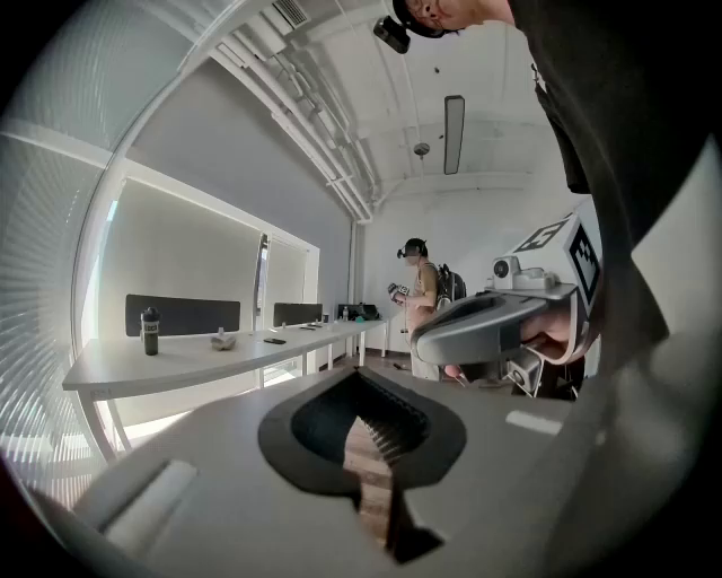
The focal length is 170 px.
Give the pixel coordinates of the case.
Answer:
[225,340]

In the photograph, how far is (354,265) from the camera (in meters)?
3.60

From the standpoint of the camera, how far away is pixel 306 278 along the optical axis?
2436mm

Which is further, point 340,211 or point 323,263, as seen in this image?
point 340,211

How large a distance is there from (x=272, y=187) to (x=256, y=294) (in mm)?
1177

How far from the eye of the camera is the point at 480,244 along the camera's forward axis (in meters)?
3.12

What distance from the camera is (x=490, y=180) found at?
9.801 feet

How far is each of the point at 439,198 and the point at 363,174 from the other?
1839 millimetres

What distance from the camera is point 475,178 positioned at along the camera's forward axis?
10.219ft

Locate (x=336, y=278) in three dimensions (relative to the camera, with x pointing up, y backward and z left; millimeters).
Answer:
(146, -3030, 404)

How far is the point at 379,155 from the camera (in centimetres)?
294.7

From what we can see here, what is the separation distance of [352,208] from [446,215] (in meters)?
2.10

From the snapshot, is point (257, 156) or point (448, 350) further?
point (257, 156)

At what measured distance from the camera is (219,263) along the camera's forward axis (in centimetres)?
122.6

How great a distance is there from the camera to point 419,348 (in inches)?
4.26

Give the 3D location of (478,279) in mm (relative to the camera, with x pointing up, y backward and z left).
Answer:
(142, -3050, -2435)

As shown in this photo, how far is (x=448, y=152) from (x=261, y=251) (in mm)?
2764

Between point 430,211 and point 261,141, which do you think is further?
point 430,211
